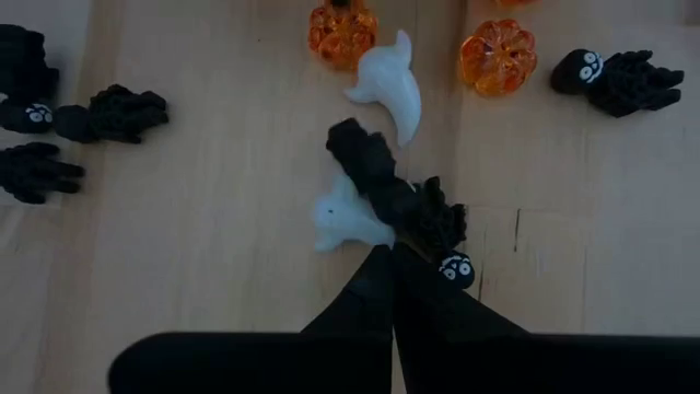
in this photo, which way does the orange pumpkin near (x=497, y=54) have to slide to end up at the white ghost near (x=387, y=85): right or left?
left
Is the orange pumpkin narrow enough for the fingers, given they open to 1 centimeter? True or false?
false
